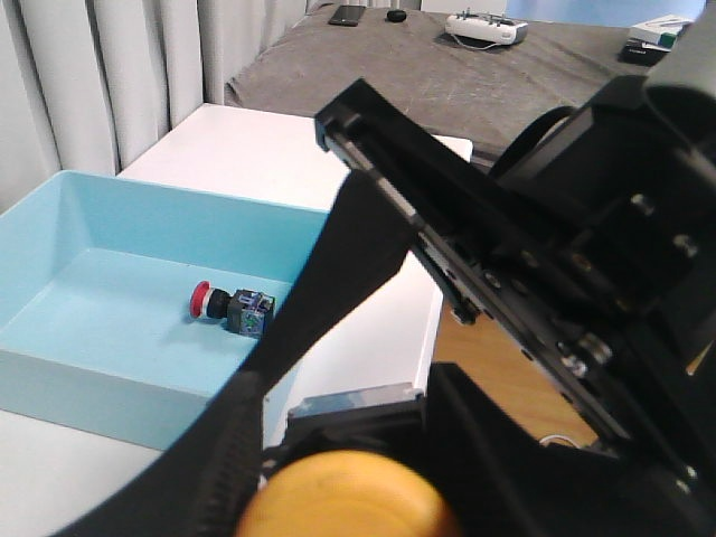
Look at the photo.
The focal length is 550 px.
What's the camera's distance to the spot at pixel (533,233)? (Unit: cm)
about 13.8 cm

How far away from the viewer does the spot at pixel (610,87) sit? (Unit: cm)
about 14.2 cm

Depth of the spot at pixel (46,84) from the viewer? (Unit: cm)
about 56.0 cm

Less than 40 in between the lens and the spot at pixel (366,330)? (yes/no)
yes

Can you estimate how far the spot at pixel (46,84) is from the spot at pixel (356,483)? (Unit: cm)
about 60.3 cm

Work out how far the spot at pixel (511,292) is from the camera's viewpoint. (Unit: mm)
about 147 mm

